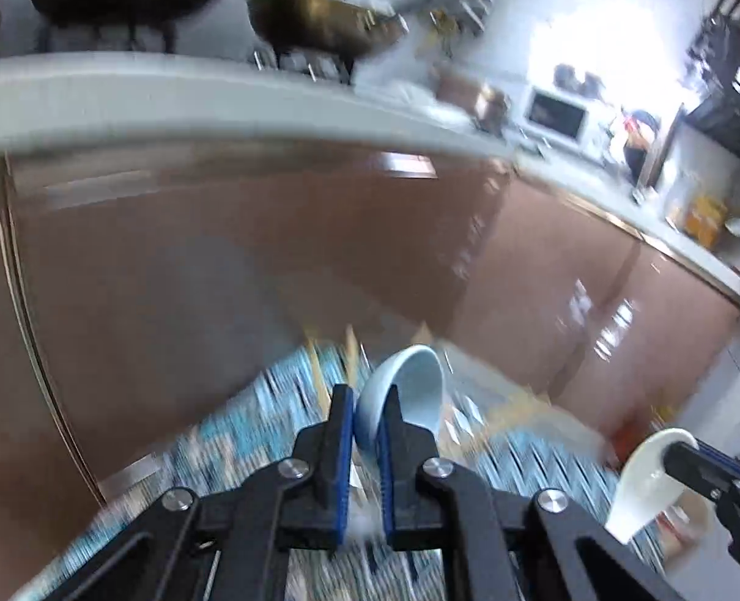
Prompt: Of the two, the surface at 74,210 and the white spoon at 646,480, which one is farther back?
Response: the surface at 74,210

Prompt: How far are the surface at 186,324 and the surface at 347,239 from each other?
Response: 0.235 m

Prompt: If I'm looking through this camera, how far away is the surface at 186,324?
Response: 0.310 m

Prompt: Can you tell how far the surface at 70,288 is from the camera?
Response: 0.196 m

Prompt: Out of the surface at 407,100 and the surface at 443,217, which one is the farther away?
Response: the surface at 407,100

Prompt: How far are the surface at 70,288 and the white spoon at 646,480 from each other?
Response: 0.372 m

